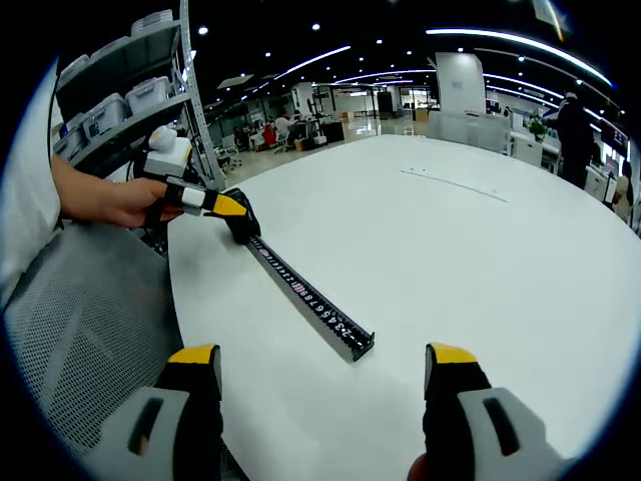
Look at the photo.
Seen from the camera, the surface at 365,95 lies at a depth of 513.2 centimeters.
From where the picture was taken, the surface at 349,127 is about 481.9 centimeters away.
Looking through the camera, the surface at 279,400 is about 14.0 centimeters away.
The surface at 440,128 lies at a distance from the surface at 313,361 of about 119.9 centimeters.
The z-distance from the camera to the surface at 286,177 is 60.2 centimeters.
